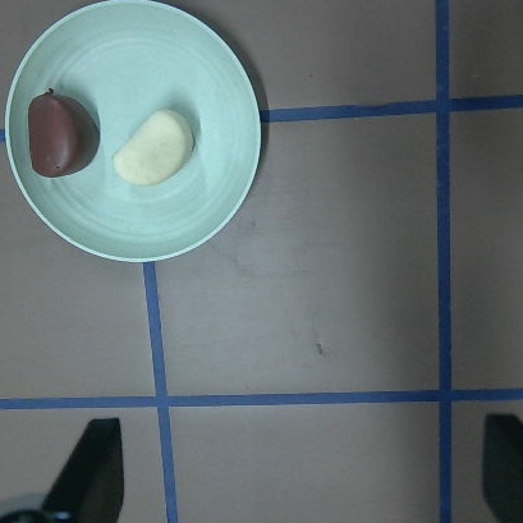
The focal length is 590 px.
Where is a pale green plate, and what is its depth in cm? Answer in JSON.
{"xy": [131, 56], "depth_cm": 46.8}
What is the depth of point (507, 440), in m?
0.133
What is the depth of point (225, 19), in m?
0.462
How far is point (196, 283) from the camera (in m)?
0.499
